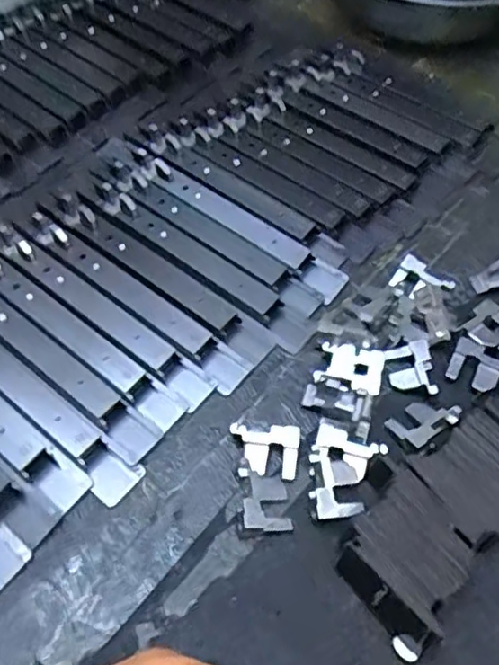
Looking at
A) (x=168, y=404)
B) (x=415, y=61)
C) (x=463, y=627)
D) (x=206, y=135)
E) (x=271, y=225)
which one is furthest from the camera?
(x=415, y=61)

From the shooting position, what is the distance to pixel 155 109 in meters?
0.519

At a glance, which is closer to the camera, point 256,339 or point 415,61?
point 256,339

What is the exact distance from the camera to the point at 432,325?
0.389m

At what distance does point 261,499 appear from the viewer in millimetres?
330

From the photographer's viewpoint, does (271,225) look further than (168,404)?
Yes

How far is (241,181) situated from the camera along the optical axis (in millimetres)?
455

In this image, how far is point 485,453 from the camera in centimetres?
33.4

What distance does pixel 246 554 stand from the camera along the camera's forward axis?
32.1 cm

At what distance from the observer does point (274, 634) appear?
0.303 metres

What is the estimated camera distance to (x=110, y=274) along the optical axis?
0.404 meters

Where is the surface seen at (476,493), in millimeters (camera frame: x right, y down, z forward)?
(112, 79, 320)

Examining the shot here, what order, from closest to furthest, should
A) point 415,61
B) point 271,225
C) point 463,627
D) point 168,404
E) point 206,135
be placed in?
point 463,627 < point 168,404 < point 271,225 < point 206,135 < point 415,61

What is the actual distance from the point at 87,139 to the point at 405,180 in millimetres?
245

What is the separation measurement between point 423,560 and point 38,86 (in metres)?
0.448

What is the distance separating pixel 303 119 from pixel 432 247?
0.147 m

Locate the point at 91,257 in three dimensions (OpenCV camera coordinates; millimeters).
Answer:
(-101, -48, 407)

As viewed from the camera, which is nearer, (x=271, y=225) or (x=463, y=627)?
(x=463, y=627)

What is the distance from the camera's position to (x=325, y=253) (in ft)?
1.399

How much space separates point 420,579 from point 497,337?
158mm

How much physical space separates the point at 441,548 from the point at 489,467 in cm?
5.1

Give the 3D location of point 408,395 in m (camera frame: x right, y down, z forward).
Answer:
(0.091, 0.036, 0.369)

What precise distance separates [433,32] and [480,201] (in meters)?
0.202
